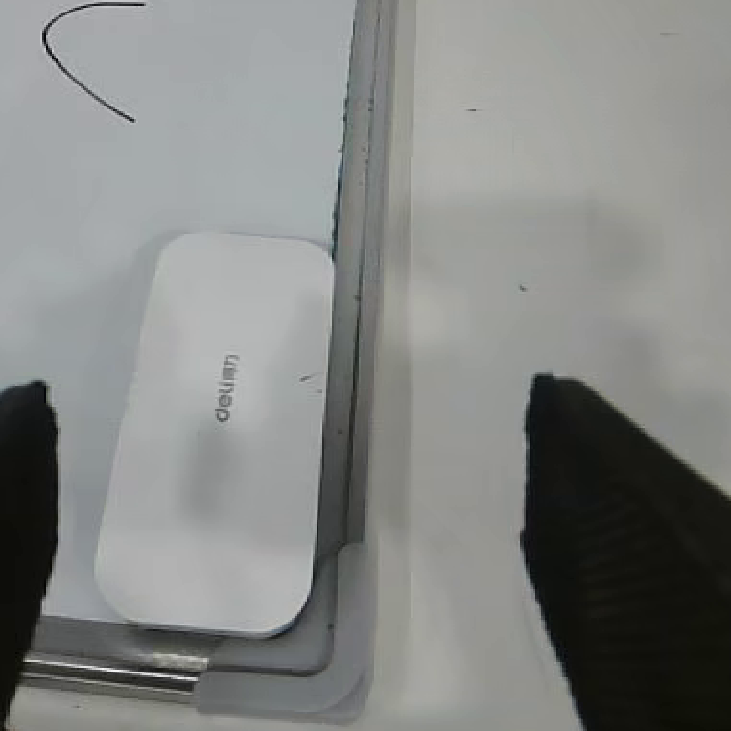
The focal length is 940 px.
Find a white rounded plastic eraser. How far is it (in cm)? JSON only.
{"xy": [219, 430], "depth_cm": 28.7}
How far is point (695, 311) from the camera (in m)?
0.360
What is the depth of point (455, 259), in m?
0.370
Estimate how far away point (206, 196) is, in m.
0.378
